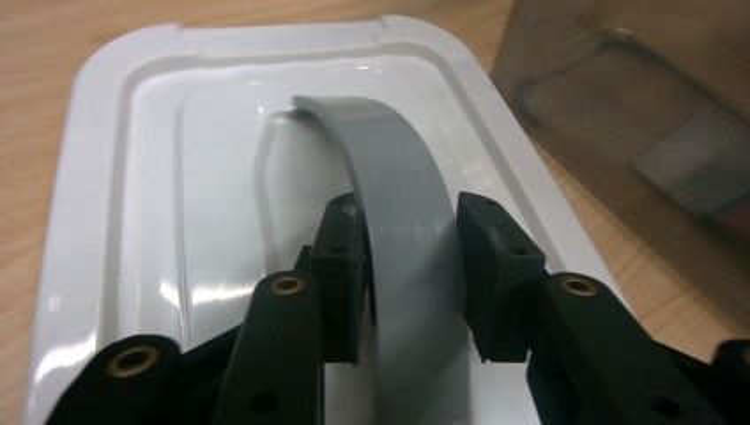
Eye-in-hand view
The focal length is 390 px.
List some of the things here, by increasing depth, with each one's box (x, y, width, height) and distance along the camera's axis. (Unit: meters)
white plastic lid: [27, 16, 592, 407], 0.147 m
clear plastic container: [492, 0, 258, 328], 0.199 m

